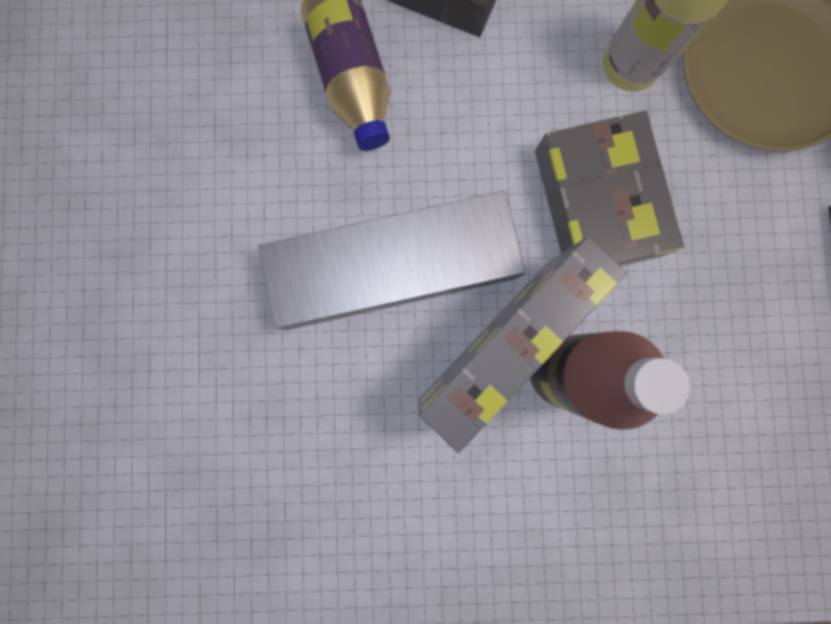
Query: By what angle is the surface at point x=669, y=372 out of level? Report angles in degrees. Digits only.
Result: 0
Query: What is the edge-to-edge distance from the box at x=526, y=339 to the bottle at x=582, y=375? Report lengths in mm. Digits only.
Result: 9
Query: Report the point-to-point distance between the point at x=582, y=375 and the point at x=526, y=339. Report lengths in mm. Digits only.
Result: 44
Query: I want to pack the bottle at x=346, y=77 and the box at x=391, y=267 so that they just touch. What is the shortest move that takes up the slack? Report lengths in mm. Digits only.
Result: 69
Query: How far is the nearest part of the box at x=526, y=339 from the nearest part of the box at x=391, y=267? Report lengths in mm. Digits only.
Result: 10
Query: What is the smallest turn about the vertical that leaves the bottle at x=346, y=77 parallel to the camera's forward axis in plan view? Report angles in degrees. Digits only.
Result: 15
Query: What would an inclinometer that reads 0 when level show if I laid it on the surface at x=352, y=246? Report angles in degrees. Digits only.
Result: 0
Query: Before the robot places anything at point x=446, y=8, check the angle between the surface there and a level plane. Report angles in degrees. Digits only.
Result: 90
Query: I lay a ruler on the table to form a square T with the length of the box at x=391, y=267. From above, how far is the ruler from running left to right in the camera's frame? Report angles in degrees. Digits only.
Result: 80
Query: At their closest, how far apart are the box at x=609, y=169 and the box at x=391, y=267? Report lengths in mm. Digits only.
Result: 45
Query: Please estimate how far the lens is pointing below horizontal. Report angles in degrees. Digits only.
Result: 86
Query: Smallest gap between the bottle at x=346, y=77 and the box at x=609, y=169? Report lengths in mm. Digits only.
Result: 133
